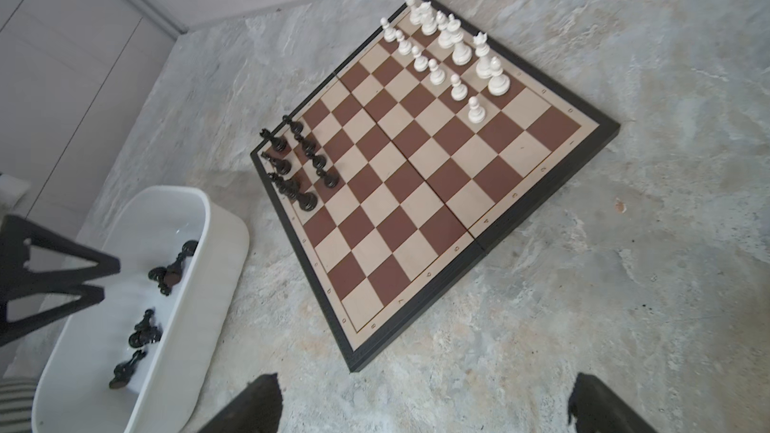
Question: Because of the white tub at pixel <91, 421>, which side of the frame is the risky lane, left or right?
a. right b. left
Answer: b

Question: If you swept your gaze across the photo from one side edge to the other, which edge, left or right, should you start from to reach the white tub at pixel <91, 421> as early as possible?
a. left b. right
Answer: a

